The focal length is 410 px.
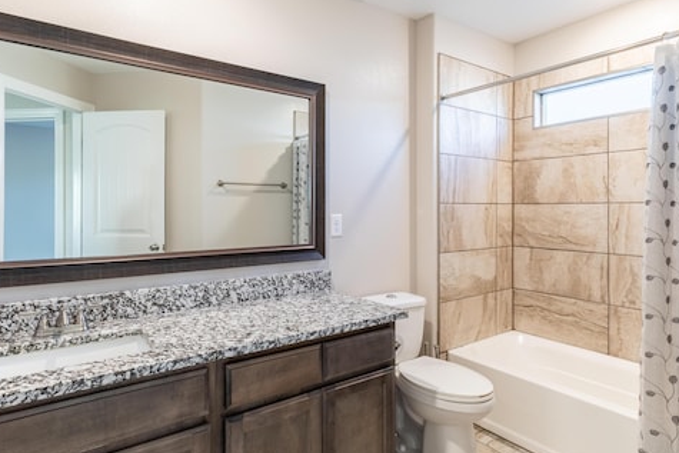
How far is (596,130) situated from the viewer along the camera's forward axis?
257 cm

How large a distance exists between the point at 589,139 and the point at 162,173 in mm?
2502

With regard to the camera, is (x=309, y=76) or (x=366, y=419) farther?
(x=309, y=76)

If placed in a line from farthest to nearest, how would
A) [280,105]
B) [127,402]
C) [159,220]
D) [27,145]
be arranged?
[280,105], [159,220], [27,145], [127,402]

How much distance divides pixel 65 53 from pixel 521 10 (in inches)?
93.9

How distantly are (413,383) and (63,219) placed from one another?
1669 millimetres

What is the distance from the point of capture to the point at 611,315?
2.58m

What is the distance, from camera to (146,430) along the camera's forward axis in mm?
1168

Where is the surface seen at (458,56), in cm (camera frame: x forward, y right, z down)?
(257, 75, -109)

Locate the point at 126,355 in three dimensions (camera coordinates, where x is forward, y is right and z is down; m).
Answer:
(1.24, -0.64, 0.38)

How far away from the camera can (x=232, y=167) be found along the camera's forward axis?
6.09ft

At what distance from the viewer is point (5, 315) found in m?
1.32

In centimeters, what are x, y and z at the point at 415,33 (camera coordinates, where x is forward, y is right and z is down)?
(250, 47, -121)

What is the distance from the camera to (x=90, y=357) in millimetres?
1342

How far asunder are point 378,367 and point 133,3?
1755mm

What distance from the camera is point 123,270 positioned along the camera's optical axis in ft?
5.10

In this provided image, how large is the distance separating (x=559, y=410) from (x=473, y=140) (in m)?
1.58

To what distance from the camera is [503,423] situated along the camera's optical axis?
2466mm

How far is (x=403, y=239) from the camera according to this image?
8.31 feet

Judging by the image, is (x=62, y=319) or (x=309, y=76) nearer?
(x=62, y=319)

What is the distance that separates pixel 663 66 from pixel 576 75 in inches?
39.0

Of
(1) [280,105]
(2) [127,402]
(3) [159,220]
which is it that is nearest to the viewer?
(2) [127,402]

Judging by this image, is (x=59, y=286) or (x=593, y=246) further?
(x=593, y=246)
